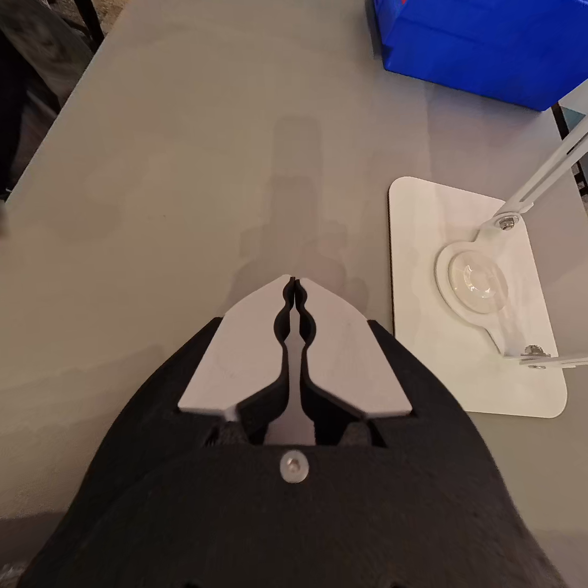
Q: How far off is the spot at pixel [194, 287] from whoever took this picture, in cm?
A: 19
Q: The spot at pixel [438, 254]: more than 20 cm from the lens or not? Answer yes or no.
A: Yes
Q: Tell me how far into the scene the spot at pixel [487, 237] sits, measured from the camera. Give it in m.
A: 0.25
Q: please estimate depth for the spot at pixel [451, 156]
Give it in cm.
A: 29
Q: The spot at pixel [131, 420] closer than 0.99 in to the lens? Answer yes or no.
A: No
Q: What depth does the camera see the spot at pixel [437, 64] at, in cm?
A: 31
